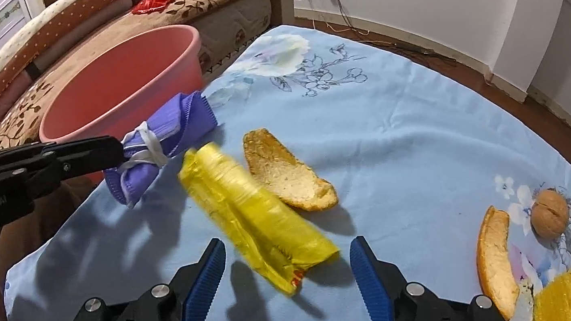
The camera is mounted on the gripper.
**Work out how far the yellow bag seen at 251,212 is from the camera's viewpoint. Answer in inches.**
4.7

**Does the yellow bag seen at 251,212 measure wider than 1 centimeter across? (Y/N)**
Y

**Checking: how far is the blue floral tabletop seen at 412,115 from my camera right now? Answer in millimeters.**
182

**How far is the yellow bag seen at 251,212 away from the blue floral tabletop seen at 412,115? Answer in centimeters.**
15.2

